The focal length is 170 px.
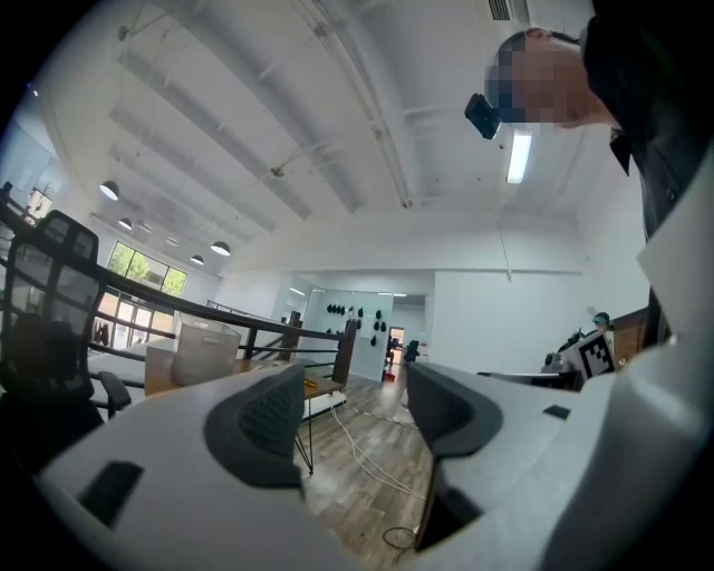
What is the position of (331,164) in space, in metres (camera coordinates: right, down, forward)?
(-0.451, -2.078, 2.563)

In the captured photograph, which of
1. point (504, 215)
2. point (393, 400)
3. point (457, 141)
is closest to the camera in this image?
point (457, 141)

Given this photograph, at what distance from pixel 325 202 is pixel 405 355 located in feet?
19.083

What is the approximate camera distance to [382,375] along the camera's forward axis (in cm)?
396.2

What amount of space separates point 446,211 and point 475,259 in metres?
1.010

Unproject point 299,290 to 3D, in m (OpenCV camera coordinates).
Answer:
(-1.833, 0.243, 5.120)

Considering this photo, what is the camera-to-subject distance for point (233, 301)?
15.969 feet

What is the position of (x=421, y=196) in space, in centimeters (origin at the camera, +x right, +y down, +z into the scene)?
(109.4, -148.7, 260.5)

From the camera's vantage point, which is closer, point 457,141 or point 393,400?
point 457,141

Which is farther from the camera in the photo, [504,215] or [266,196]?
[266,196]

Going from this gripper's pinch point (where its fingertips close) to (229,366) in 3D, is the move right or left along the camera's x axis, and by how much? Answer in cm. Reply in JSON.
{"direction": "left", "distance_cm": 52.6}

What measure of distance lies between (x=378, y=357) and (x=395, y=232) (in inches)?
122.99

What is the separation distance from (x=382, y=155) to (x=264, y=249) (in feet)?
13.684

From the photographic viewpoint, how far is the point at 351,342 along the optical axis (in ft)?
8.565

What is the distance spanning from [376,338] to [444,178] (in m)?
3.887

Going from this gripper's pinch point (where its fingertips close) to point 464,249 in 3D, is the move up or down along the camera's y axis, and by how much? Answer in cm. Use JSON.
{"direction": "up", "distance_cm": 55.5}

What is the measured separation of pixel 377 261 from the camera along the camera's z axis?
2798mm

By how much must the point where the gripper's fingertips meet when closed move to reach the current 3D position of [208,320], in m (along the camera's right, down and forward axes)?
(-0.830, 0.155, 0.621)

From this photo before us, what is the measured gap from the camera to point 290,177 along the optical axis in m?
2.995

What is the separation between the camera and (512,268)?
5.943ft

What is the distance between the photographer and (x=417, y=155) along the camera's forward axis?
2.006 meters

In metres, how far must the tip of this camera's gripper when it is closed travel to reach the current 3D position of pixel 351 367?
4.783

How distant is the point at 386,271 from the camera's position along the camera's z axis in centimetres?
275.5

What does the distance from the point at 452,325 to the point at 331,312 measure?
3812 millimetres

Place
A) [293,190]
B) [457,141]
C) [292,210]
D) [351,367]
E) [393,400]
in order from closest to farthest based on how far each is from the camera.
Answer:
[457,141], [393,400], [293,190], [292,210], [351,367]

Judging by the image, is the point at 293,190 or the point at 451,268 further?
the point at 293,190

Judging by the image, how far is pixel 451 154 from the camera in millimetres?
1827
